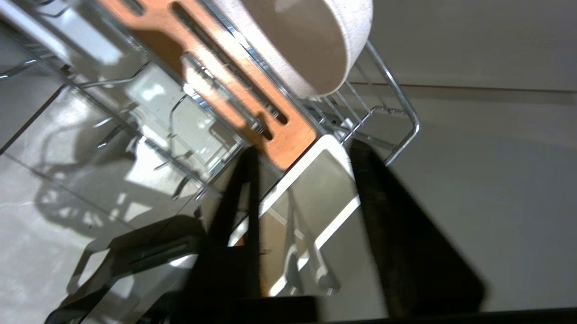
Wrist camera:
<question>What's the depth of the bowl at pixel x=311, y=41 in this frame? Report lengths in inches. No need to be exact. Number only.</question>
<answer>7</answer>
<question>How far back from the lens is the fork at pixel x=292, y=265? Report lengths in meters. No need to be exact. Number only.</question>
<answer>0.27</answer>
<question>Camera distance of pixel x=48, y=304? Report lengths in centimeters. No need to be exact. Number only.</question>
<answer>77</answer>
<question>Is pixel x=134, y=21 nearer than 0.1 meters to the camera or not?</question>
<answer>no</answer>
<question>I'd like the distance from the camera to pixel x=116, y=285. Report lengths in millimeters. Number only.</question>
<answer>574</answer>
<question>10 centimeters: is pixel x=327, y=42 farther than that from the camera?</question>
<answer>yes</answer>
